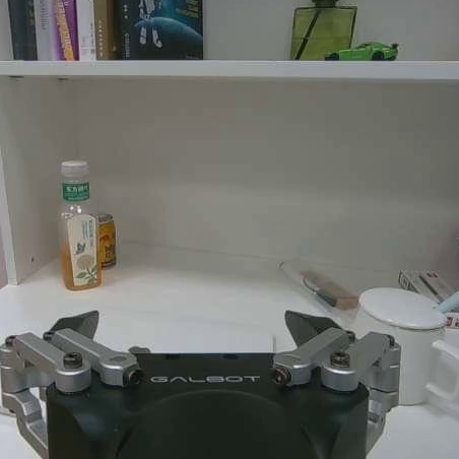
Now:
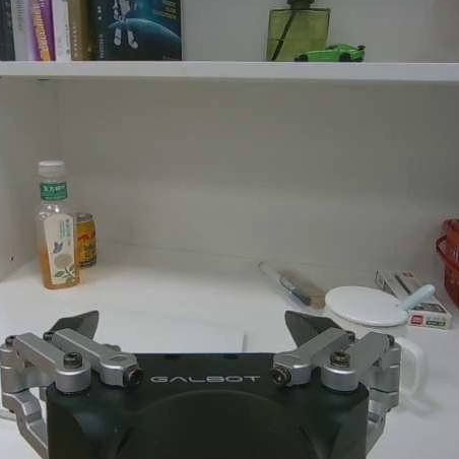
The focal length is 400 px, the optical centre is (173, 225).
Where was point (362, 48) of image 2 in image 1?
[395, 46]
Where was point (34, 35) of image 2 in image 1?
[57, 34]
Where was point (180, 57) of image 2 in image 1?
[201, 56]
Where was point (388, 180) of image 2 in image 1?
[412, 180]
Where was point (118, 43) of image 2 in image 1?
[143, 42]
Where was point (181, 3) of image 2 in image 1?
[203, 2]
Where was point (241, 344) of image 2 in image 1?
[271, 346]
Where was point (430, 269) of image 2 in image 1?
[454, 269]
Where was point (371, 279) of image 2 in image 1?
[394, 280]
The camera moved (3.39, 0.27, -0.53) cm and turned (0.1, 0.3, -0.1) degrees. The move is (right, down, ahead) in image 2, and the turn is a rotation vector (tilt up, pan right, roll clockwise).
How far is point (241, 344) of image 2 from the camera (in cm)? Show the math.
Match in image 1: (271, 346)
Lens distortion: small
Corrected for the turn = (271, 346) rotated by (-0.1, -0.3, 0.1) degrees = (269, 347)
Shift in x = 269 − 241 = 28 px
Pixels from centre = 269 − 173 = 96 px
Depth = (focal length × move right − pixels from centre × move ahead) ÷ shift = (400 × 3.39 − 96 × (-0.53)) ÷ 28 = (1356 − (-50.88)) ÷ 28 = 1406.88 ÷ 28 = 50.2 cm
